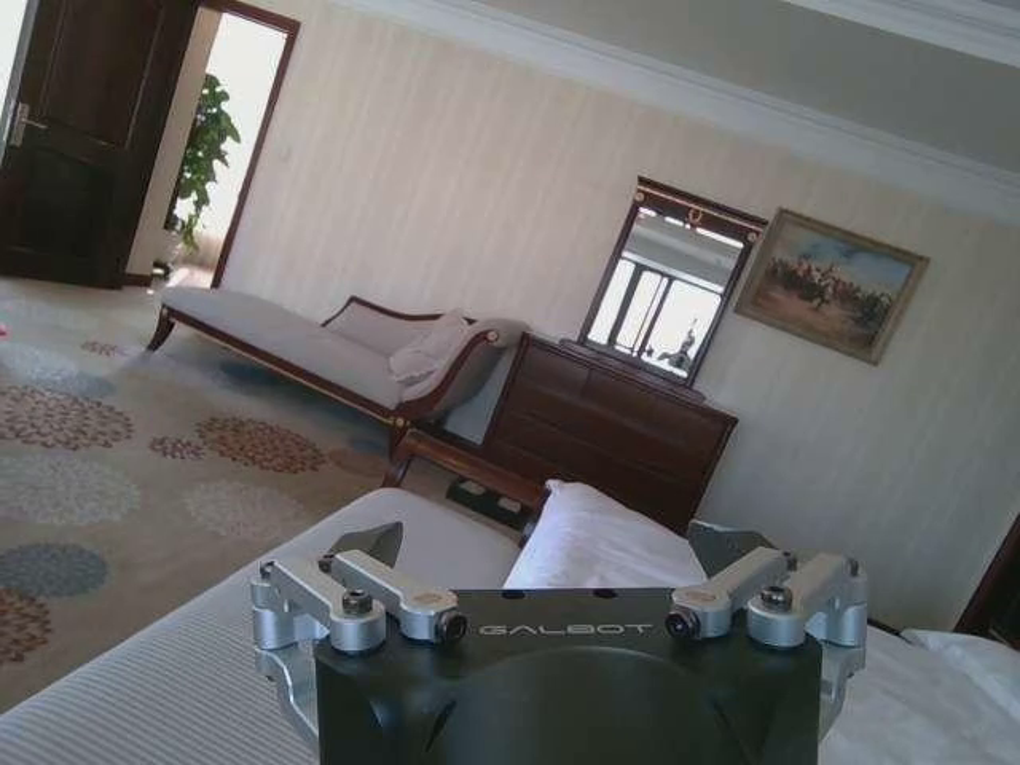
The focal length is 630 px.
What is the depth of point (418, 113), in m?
3.788
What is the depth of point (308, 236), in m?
4.000
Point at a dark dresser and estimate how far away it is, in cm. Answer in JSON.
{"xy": [585, 418], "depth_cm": 324.8}
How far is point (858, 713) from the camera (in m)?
1.104
